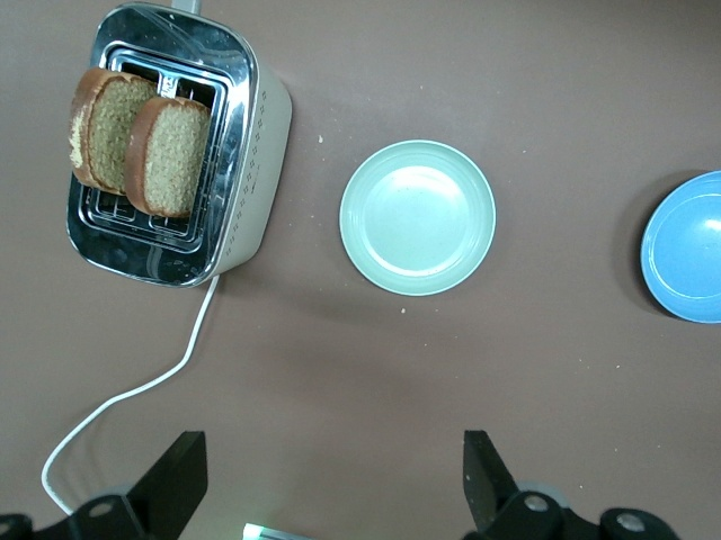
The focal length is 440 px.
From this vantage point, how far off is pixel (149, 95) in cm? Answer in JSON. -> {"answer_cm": 40.0}
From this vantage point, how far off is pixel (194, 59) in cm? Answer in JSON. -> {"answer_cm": 38.0}
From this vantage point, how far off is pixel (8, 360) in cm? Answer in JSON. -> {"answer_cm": 63.1}
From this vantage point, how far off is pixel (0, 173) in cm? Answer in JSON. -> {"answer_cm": 58.4}
